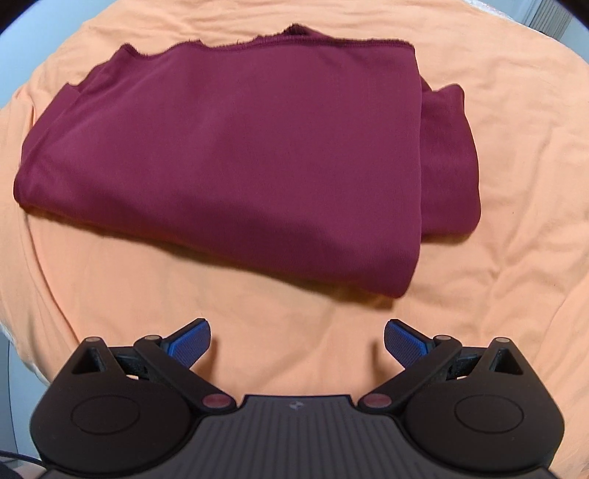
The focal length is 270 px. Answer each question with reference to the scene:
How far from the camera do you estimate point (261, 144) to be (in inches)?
6.81

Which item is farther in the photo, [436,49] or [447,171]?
[436,49]

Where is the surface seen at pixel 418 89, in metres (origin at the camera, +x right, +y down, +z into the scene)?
(0.103, -0.144, 0.191)

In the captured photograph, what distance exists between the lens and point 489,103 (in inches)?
8.93

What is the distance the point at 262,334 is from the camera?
17.2cm

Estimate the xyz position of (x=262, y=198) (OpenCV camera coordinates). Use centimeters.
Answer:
(-2.3, -3.4, 16.5)

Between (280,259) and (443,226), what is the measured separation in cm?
11.7

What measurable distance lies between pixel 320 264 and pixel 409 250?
56 mm

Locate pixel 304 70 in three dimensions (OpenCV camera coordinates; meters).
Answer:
(0.004, -0.157, 0.197)

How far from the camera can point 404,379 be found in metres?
0.065

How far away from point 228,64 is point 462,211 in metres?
0.238

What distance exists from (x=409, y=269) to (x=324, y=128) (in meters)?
0.113

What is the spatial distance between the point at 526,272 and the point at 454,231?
88mm

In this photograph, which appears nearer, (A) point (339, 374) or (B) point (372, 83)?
(A) point (339, 374)

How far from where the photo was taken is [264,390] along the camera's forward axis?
0.162m

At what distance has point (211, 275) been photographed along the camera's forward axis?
181 mm

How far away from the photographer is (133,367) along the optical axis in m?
0.075

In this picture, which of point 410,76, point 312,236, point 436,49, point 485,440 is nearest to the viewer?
point 485,440

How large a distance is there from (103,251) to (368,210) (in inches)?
7.96

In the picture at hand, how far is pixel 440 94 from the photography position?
0.625 ft

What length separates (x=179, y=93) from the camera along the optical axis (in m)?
0.189

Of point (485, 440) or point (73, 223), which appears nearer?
point (485, 440)

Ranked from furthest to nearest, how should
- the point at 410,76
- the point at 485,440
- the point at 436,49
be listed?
the point at 436,49 > the point at 410,76 > the point at 485,440
